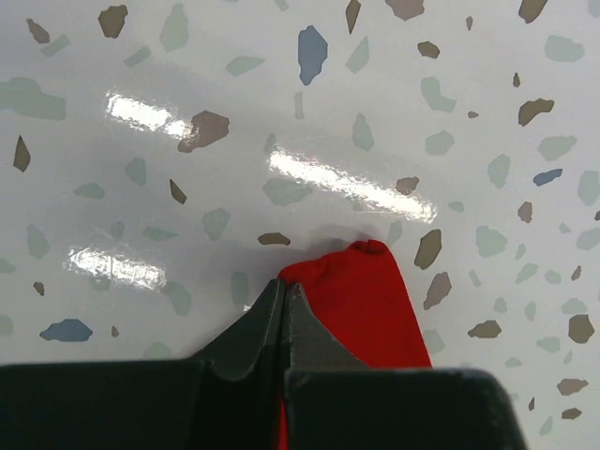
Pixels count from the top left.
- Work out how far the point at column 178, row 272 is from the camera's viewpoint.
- 15.7 cm.
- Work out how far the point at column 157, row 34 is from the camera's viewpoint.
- 13.5 cm.
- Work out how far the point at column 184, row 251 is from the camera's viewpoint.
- 15.6 cm.
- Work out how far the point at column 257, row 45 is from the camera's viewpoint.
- 14.2 cm.
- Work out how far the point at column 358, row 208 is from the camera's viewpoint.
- 16.5 cm.
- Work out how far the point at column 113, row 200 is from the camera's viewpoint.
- 14.6 cm.
